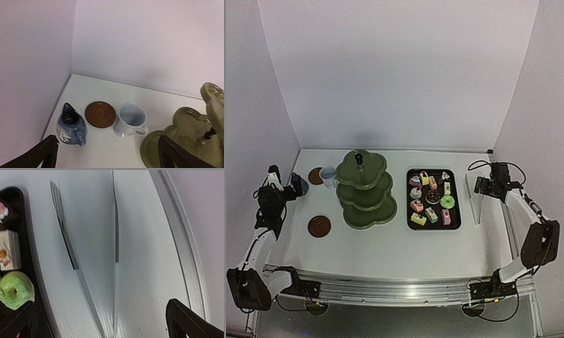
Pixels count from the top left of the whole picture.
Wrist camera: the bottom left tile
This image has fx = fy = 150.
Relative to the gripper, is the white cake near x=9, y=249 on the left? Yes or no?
Yes.

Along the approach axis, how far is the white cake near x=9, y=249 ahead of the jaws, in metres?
0.121 metres.

